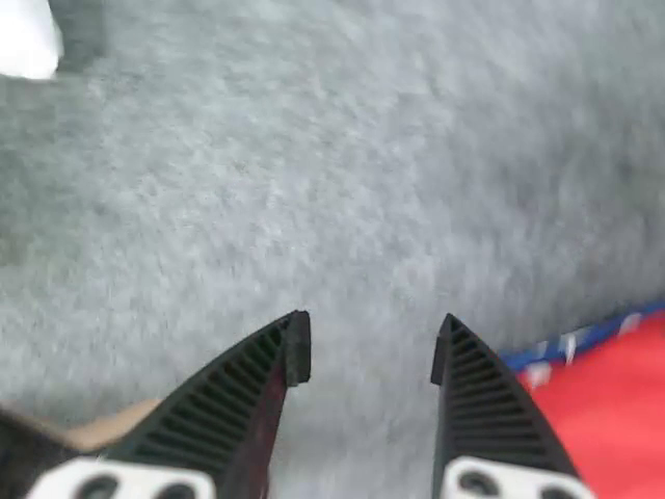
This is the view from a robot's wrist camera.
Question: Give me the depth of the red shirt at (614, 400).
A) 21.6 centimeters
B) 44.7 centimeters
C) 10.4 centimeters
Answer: A)

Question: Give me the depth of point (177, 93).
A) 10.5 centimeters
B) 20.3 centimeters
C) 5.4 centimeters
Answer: B)

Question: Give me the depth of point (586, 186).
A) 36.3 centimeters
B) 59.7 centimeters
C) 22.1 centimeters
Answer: C)

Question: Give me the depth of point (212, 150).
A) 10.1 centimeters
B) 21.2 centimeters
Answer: B)

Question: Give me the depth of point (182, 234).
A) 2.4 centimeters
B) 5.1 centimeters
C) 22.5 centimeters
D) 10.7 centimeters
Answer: C)

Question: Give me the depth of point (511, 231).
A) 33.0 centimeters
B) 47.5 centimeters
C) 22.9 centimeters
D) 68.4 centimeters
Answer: C)

